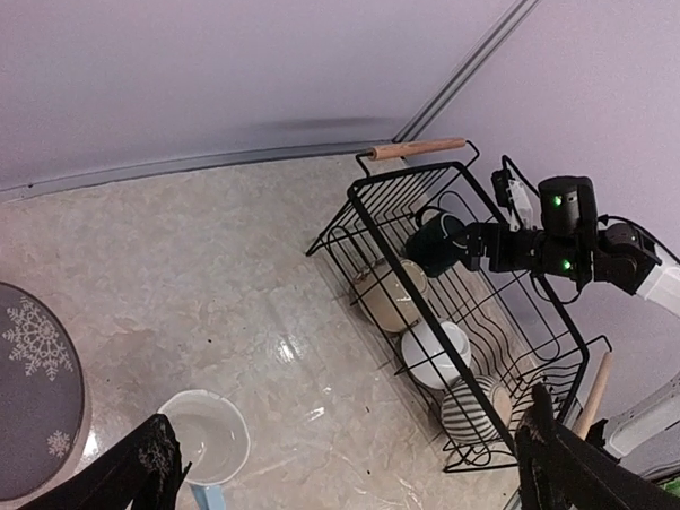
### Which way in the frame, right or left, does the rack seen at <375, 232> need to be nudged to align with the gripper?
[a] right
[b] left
[b]

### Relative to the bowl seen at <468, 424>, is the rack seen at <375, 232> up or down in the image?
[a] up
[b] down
[a]

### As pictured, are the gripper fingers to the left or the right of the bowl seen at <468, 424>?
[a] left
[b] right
[a]

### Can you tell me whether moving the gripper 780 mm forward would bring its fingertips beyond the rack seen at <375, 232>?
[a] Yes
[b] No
[a]

